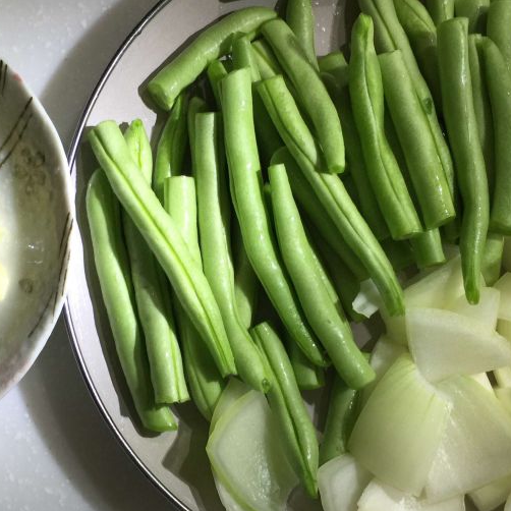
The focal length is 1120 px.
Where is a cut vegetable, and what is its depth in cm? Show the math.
Location: (400, 428)
Opposite edges: (392, 485), (409, 357)
Size in the image = sqrt((409 - 392)^2 + (485 - 357)^2) = 129 px
Physical size: about 4.0 cm
Depth = focal length * physical size / size in the image = 1120 * 4.0 / 129 = 34.7 cm
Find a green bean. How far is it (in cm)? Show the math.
Location: (258, 211)
Opposite edges: (227, 76), (313, 361)
Size in the image = sqrt((313 - 227)^2 + (361 - 76)^2) = 298 px
Physical size: about 9.3 cm
Depth = focal length * physical size / size in the image = 1120 * 9.3 / 298 = 35.0 cm
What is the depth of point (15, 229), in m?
0.36
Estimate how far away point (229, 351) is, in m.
0.35
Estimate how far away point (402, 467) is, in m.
0.35
